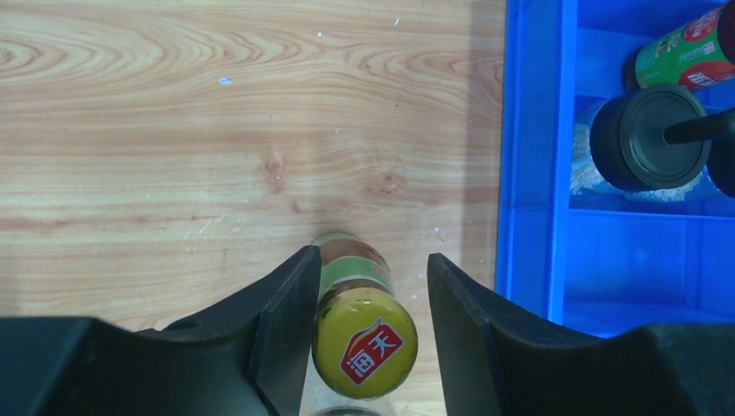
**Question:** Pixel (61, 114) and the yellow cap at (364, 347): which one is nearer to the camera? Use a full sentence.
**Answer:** The nearer to the camera, of pixel (61, 114) and the yellow cap at (364, 347), is the yellow cap at (364, 347).

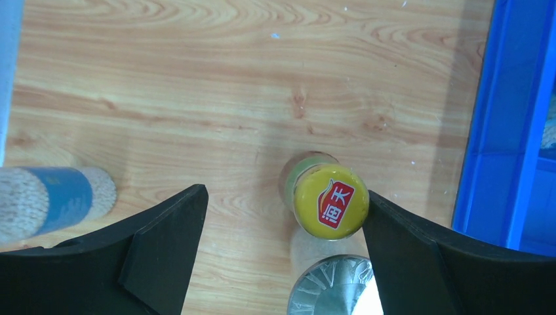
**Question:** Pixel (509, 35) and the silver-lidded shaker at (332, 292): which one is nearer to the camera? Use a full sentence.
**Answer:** The nearer to the camera, of pixel (509, 35) and the silver-lidded shaker at (332, 292), is the silver-lidded shaker at (332, 292).

